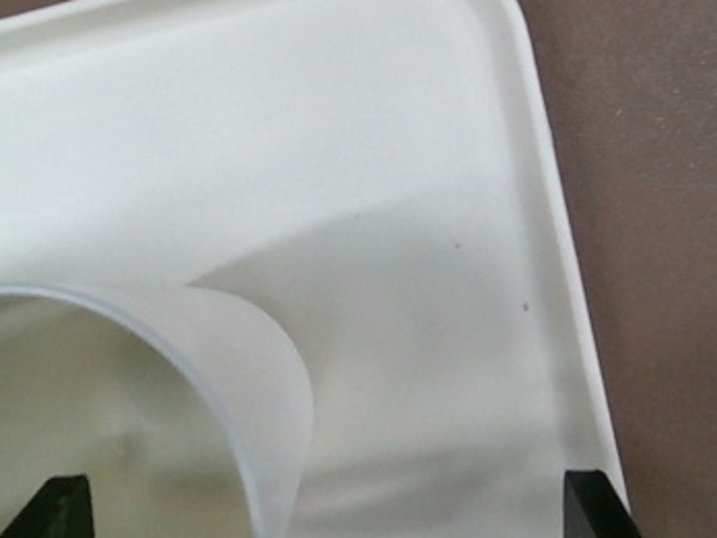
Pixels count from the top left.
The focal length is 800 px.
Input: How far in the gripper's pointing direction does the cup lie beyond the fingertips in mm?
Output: 34 millimeters more.
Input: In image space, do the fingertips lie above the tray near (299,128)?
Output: No.
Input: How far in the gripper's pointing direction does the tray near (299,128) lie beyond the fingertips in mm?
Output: 40 millimeters more.
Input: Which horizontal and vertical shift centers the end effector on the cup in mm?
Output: Move 40 millimeters to the left and 6 millimeters up to align with the cup.
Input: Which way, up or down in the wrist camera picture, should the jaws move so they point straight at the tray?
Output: Camera frame says up.
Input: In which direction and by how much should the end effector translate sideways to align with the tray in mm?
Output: It's 8 millimeters to the left.
